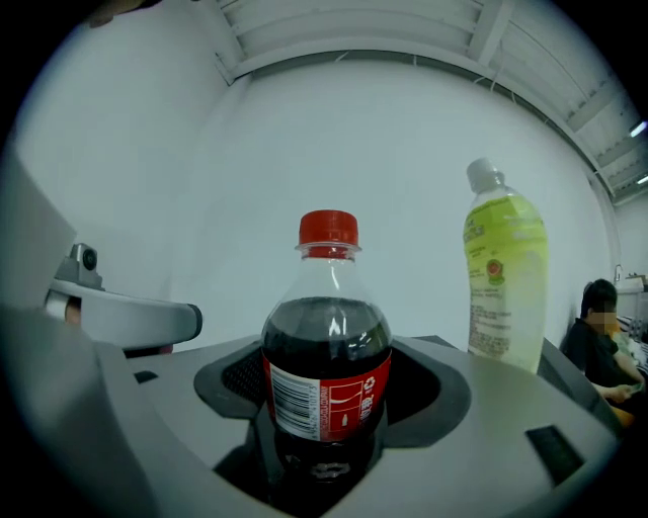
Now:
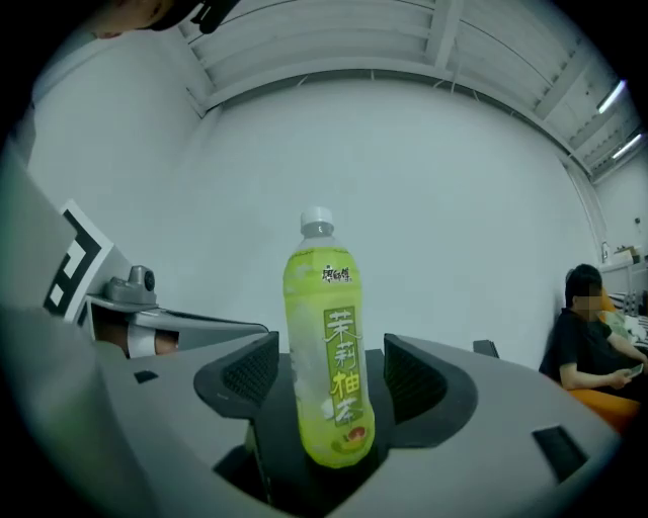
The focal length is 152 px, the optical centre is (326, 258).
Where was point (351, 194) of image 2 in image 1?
[406, 175]
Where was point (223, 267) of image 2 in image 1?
[258, 239]
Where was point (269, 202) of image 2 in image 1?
[316, 172]
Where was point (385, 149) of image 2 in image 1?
[435, 135]
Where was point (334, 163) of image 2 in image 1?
[386, 141]
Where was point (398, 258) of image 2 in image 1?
[450, 246]
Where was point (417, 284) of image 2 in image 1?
[465, 274]
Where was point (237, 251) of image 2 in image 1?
[277, 221]
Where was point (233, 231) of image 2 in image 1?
[272, 199]
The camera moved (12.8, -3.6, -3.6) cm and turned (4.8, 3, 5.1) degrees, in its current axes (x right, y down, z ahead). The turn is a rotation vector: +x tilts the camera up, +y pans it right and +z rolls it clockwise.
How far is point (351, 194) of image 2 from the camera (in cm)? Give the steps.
In image 1: (406, 175)
Lens distortion: too large to triangulate
Depth: about 50.3 cm
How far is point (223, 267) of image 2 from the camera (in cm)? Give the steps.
In image 1: (258, 239)
Lens distortion: too large to triangulate
Depth: about 49.0 cm
